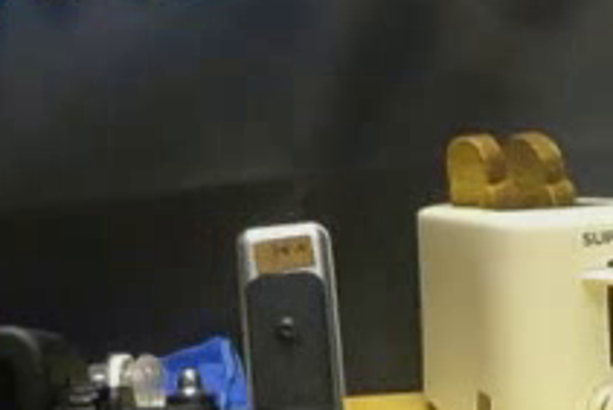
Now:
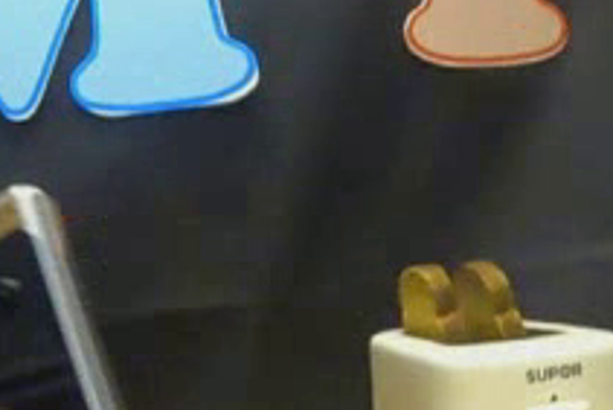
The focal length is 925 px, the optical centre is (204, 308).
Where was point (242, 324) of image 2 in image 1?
[286, 197]
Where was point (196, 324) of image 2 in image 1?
[239, 197]
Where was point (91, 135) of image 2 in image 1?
[132, 10]
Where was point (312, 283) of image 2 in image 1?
[357, 159]
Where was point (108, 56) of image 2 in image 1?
out of view
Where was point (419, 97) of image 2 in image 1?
out of view
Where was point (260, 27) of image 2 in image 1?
out of view
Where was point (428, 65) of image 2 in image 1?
out of view
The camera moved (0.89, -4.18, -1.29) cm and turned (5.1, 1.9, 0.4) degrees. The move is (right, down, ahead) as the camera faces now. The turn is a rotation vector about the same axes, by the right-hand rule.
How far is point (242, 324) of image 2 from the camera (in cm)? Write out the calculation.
In image 1: (286, 197)
Lens distortion: too large to triangulate
Depth by eye ≈ 70.5 cm
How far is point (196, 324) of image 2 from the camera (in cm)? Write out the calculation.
In image 1: (239, 197)
Lens distortion: too large to triangulate
Depth by eye ≈ 70.5 cm
